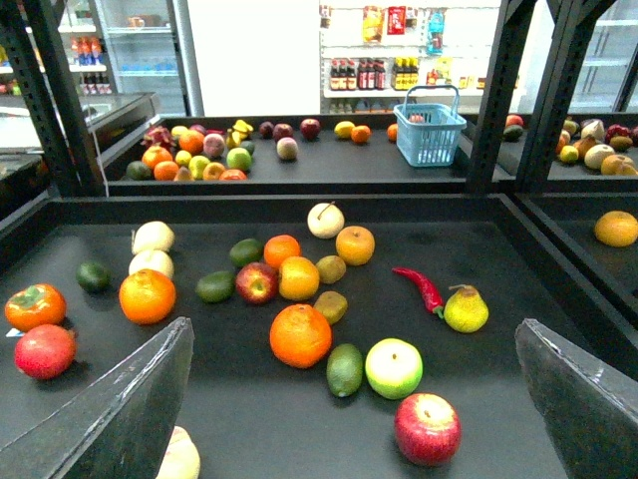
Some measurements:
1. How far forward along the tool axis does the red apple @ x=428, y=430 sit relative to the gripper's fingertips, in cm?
Approximately 22.1 centimeters
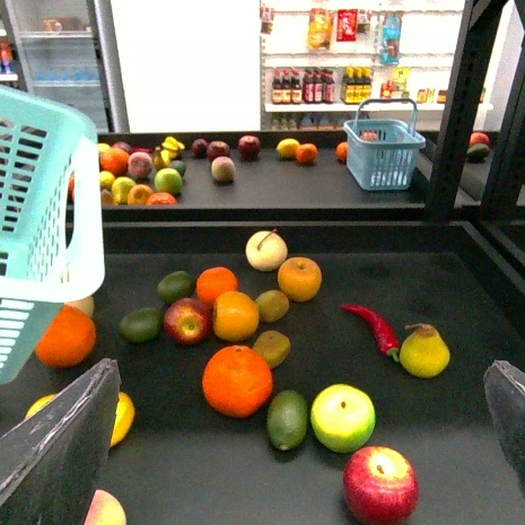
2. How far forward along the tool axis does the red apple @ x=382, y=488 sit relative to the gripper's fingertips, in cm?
Approximately 22.1 centimeters
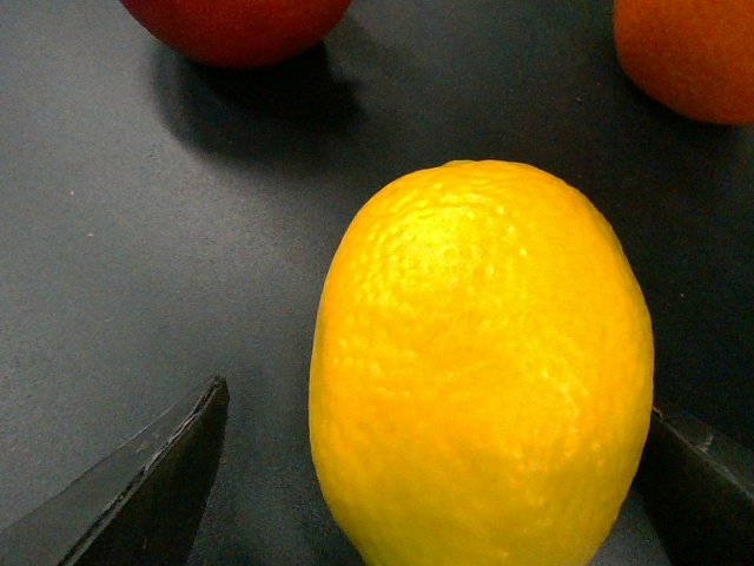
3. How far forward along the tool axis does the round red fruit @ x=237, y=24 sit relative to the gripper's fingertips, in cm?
Approximately 6.6 centimeters
